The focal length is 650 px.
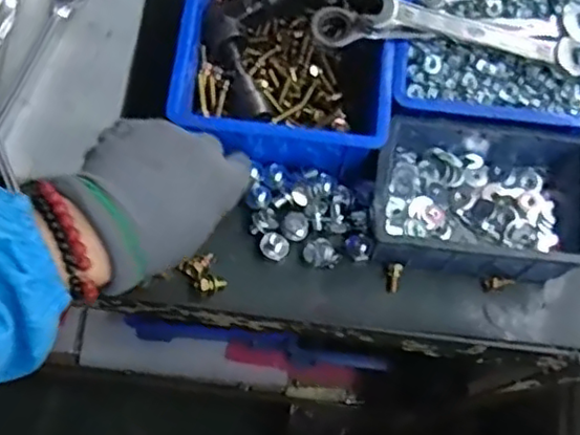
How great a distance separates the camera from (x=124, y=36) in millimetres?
538

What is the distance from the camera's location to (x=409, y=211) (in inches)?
18.83

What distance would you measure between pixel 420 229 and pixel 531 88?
0.118 meters

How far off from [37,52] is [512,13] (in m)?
0.350

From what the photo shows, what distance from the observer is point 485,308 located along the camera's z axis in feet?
1.553

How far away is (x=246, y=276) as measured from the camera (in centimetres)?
46.9

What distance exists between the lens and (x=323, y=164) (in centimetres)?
49.5

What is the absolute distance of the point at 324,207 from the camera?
48.3 cm

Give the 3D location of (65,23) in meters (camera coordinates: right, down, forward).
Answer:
(-0.177, -0.146, 0.534)

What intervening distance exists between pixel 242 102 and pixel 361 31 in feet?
0.300

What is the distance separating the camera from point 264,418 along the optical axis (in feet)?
3.419

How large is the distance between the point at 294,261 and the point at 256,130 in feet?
0.316

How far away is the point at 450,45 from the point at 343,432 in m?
0.682

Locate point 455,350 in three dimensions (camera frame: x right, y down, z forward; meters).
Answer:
(0.120, 0.100, 0.474)

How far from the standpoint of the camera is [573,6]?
19.73 inches

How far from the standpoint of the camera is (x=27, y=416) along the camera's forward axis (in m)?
1.111

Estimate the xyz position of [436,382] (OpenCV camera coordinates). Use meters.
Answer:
(0.166, 0.190, 0.729)
